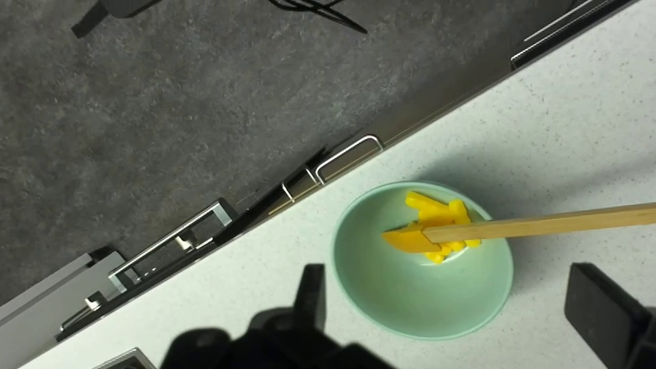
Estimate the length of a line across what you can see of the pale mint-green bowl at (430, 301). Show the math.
Actual size ≈ 16.2 cm
Edge pixels: (334, 238), (511, 282)
Apparent size = √((511 - 334)² + (282 - 238)²) = 182 px
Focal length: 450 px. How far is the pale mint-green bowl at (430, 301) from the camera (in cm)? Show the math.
Depth = focal length · actual size / apparent size = 450 · 16.2 / 182 = 40.1 cm
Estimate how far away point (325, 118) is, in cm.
134.2
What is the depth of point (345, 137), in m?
1.354
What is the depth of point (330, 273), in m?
0.525
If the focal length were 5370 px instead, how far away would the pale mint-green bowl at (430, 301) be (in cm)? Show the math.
Depth = focal length · actual size / apparent size = 5370 · 16.2 / 182 = 478.0 cm
